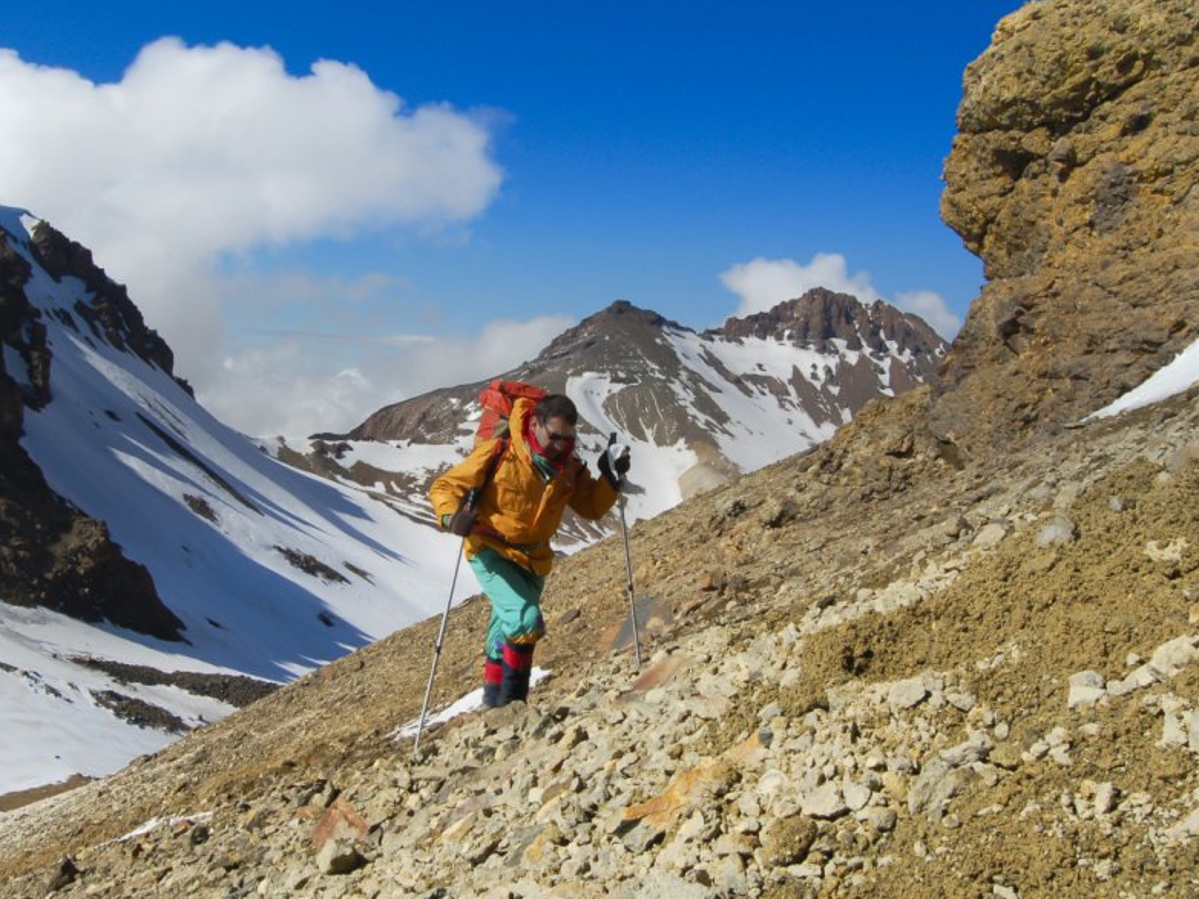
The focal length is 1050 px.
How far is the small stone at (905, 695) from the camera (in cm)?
541.4
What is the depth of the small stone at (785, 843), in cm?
469.1
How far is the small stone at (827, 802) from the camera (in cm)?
485.9
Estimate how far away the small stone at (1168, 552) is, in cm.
569.1
